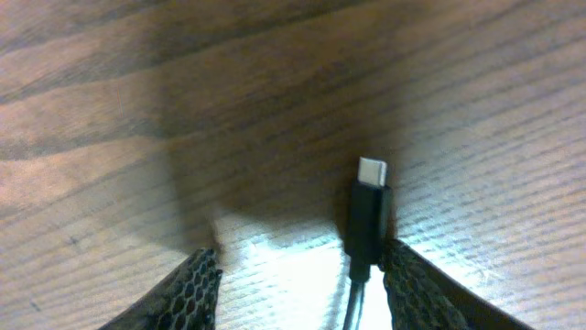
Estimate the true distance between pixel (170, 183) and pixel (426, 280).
approx. 7.7cm
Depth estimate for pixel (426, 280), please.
approx. 7.0cm
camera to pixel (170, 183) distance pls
approx. 9.4cm
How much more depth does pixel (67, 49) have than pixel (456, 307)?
approx. 2.4cm
